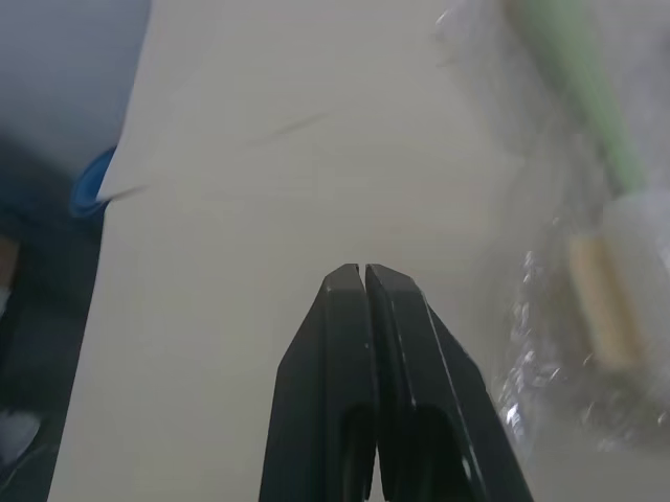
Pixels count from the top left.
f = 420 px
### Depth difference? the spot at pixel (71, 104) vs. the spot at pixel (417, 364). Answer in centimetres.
Roughly 83.3 cm.

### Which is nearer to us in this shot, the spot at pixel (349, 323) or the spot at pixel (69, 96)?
The spot at pixel (349, 323) is nearer.

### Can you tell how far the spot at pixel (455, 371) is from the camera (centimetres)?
The depth is 6.4 cm.

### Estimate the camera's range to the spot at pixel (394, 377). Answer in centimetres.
About 6.3 cm from the camera.

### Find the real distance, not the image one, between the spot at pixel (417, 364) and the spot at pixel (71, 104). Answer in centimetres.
It comes to 107.8 cm.

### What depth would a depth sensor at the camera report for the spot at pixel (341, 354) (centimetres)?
Around 6.3 cm.

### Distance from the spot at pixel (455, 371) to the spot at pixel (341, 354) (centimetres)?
Just about 1.8 cm.

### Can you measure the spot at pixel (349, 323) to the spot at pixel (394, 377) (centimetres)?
approx 1.1 cm

